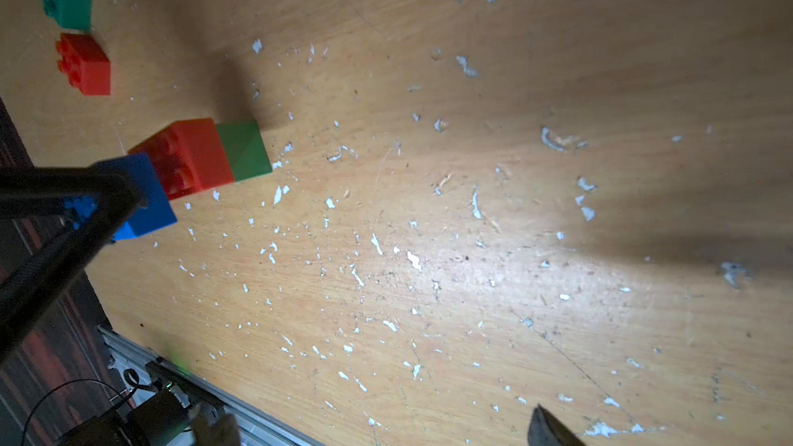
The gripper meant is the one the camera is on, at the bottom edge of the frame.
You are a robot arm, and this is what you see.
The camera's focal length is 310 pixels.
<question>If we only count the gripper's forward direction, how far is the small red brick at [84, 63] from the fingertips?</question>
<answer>22.5 centimetres</answer>
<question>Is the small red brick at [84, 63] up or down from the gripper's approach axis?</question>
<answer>up</answer>
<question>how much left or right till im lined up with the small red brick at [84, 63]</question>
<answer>23.9 centimetres left</answer>
